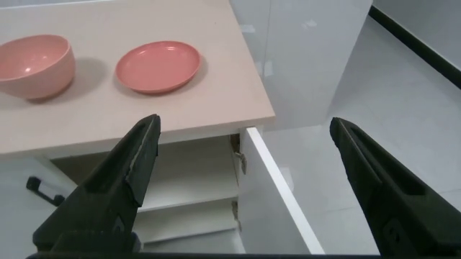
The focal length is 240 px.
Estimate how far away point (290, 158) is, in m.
1.258
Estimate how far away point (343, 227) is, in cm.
104.0
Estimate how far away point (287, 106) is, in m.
1.276
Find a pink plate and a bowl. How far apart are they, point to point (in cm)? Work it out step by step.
Pink plate: pixel (155, 68), depth: about 50.2 cm
Bowl: pixel (37, 60), depth: about 46.1 cm
Offset across the image: about 22.1 cm
Depth offset = 50.2 - 46.1 = 4.1 cm
Distance = sqrt(offset across the image^2 + depth offset^2) = sqrt(22.1^2 + 4.1^2) = 22.5 cm
